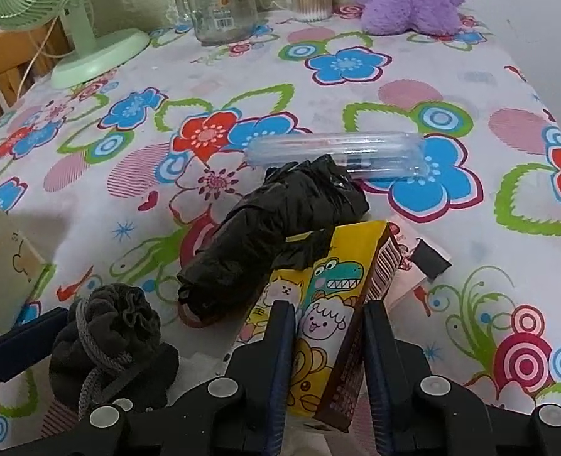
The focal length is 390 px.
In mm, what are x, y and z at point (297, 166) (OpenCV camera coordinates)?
(9, -33, 207)

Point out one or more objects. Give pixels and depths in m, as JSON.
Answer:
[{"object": "cartoon tissue pack", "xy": [324, 320], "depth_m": 0.116}]

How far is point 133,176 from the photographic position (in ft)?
0.92

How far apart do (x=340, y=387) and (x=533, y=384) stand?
94 millimetres

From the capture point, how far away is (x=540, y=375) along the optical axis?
0.13 meters

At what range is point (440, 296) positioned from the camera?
0.17 metres

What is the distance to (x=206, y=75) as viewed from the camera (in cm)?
39.1

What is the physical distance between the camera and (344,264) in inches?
5.05

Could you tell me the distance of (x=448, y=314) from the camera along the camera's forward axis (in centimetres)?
16.3

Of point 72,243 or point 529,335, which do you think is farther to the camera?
point 72,243

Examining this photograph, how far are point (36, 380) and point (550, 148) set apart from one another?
365 millimetres

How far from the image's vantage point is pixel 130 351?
0.14 metres

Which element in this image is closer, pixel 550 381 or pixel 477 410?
pixel 477 410

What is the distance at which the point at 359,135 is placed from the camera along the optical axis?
0.777ft

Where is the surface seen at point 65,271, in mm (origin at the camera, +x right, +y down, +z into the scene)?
(-142, 29, 226)

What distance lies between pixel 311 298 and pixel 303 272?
0.061 ft

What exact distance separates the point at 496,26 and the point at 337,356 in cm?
60.9

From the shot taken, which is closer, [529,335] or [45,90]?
[529,335]
